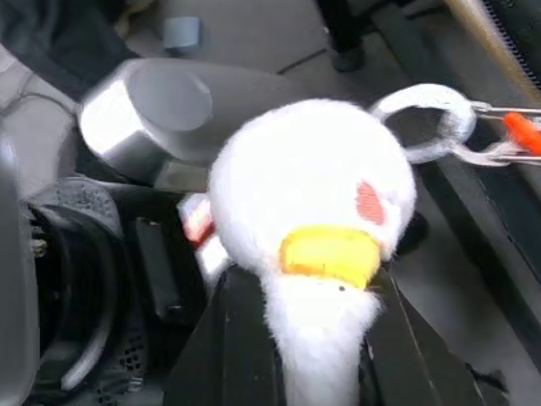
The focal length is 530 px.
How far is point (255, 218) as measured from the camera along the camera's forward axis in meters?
0.075

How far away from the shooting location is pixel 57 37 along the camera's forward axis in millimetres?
837

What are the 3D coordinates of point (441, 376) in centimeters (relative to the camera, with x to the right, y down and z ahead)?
(2.1, 2.1, 6.5)

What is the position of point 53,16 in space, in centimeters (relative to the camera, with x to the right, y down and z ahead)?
(-34.2, -29.4, 81.8)

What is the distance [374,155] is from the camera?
0.079 meters

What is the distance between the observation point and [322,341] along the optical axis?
0.066 m

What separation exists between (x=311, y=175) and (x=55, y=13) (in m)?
0.870

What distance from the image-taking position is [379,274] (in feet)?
0.245

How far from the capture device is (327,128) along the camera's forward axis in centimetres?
7.8

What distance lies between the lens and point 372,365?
0.064 metres

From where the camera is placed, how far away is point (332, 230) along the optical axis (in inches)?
2.84

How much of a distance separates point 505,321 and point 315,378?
863mm

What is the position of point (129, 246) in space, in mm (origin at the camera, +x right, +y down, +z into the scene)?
(-43, 13, 158)

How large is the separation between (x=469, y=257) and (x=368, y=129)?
0.857 m

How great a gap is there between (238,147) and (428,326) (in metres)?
0.038

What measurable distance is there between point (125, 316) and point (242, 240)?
8.2 centimetres

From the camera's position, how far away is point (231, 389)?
0.198ft
